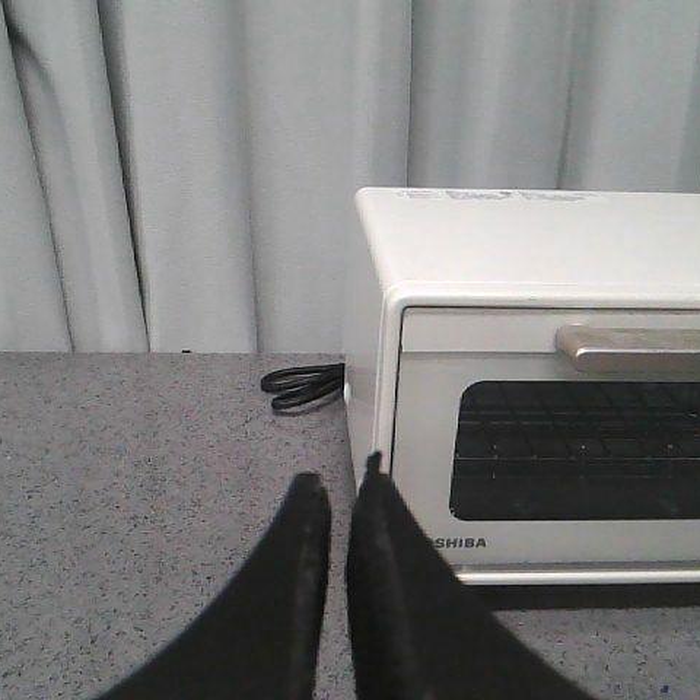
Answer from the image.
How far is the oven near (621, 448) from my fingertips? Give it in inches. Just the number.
11.9

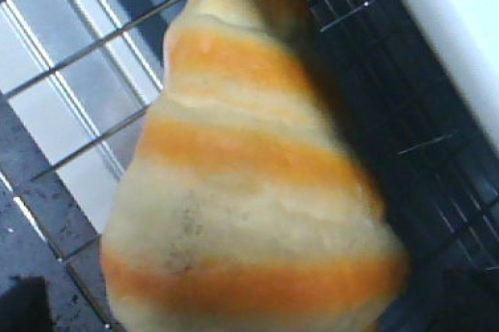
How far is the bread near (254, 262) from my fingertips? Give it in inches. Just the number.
1.1

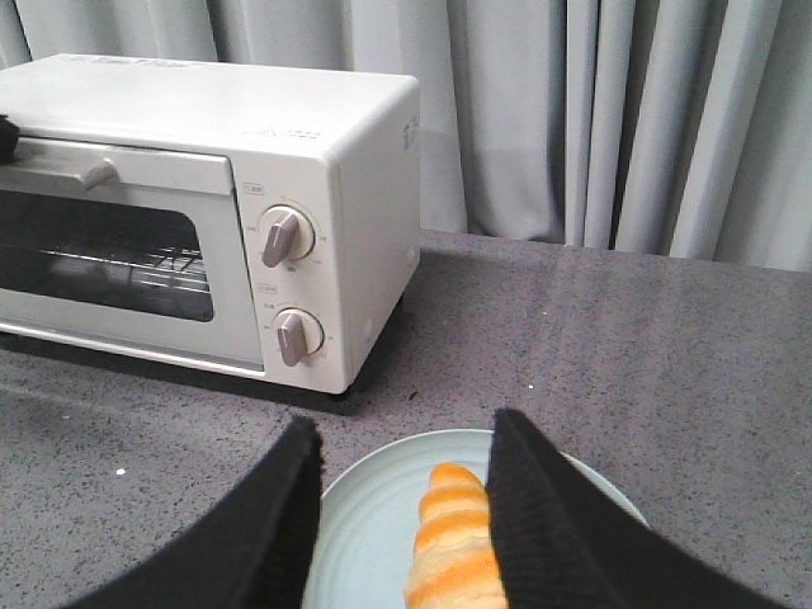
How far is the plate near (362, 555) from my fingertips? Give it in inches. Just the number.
10.6

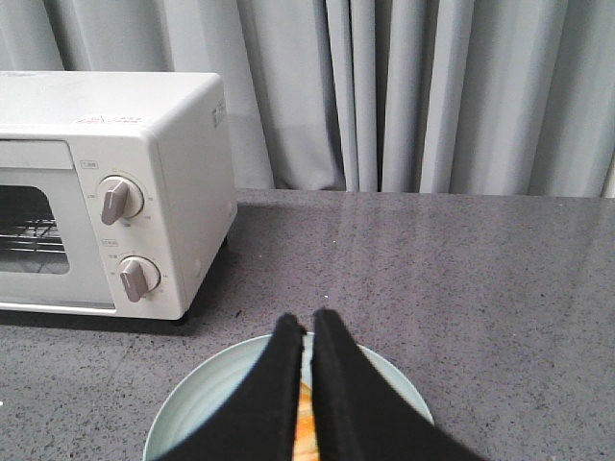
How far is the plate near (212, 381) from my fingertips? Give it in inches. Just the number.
11.7

